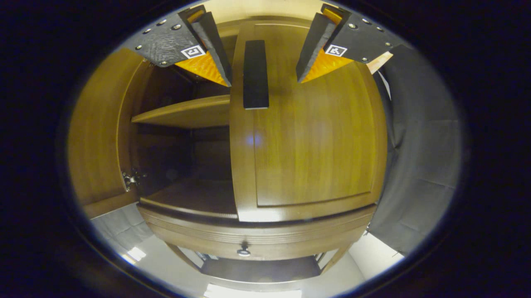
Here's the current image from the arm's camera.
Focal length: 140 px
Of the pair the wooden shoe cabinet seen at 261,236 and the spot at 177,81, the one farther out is the spot at 177,81.
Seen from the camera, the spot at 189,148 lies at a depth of 0.53m.
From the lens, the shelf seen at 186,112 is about 0.25m away.
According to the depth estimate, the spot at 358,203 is 0.18m from the camera.
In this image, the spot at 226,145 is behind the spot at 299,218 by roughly 0.35m.
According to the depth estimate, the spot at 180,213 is 0.23m from the camera.
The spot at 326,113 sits 0.19m from the camera.
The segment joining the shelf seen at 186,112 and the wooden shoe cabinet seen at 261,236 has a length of 0.34m.
